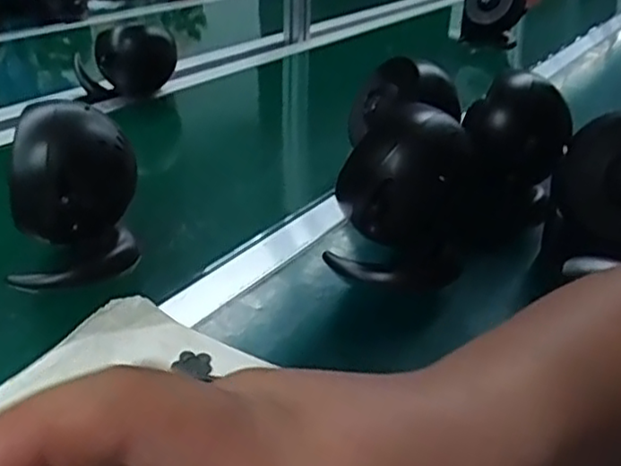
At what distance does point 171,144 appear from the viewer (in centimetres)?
111.4

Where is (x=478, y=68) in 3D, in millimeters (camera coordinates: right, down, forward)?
(361, -353, 1474)

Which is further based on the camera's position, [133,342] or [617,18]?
[617,18]

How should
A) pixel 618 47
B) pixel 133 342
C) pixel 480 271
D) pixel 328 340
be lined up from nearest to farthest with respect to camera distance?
1. pixel 133 342
2. pixel 328 340
3. pixel 480 271
4. pixel 618 47

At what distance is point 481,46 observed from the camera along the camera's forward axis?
4.756ft

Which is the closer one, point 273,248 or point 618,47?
point 273,248

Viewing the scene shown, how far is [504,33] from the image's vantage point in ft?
4.704

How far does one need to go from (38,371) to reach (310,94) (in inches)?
41.03

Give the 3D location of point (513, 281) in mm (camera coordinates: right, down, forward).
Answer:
(173, 42, 587)

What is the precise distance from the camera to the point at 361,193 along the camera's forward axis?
0.546m

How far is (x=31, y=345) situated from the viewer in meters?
0.461

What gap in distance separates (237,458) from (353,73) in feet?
4.129

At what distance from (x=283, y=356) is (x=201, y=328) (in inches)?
2.48

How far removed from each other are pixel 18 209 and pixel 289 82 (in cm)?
91.1

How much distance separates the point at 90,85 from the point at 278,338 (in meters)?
0.638

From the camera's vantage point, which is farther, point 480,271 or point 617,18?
point 617,18

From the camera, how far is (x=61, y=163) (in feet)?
1.655

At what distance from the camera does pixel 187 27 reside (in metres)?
1.758

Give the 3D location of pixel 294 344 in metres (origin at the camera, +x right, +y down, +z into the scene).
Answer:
(-0.012, 0.081, 0.497)

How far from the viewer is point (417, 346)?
1.764 ft

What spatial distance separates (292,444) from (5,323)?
426 millimetres

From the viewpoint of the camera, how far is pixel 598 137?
1.783 feet

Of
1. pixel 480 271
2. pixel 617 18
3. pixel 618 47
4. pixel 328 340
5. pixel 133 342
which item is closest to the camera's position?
pixel 133 342
